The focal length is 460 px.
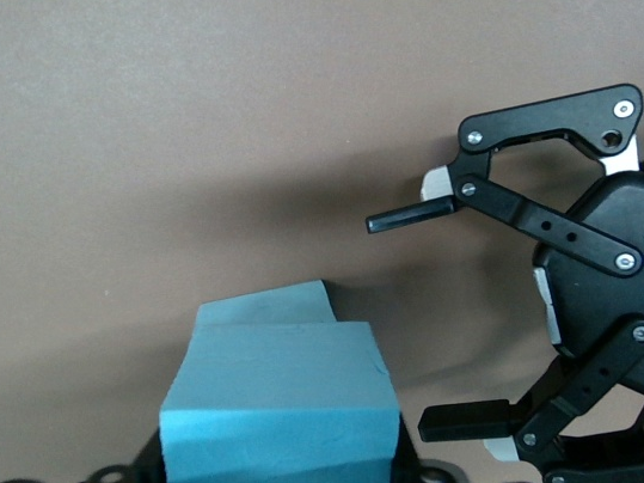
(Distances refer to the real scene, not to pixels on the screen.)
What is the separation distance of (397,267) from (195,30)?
0.479 feet

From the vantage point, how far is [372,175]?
22.8 cm

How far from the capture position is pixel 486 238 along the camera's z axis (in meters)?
0.245

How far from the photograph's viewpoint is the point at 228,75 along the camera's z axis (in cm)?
20.7

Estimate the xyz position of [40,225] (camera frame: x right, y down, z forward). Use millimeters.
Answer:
(-130, -7, 210)

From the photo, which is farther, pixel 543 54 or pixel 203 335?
pixel 543 54

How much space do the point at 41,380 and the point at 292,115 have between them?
0.596 ft

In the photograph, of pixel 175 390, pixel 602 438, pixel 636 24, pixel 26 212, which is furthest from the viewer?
pixel 636 24

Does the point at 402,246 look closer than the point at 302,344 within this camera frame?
No

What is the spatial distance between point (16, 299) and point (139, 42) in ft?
0.436

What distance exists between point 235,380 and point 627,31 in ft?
0.804

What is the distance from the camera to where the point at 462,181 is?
0.164 m

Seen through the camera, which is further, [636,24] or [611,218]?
[636,24]

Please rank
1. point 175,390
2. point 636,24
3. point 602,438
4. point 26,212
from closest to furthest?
1. point 175,390
2. point 602,438
3. point 26,212
4. point 636,24

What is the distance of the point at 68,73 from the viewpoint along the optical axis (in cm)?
19.7

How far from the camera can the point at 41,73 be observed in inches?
7.69

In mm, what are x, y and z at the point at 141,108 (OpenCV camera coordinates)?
(-80, -59, 205)

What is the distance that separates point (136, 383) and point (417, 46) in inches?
8.51

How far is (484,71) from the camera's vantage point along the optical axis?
0.732 feet

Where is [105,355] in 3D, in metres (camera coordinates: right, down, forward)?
(-0.109, 0.058, 0.230)

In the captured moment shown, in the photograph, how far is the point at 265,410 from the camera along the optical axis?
11.4 centimetres

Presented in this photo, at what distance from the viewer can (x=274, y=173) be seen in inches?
8.67

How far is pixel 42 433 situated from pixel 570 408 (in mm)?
249
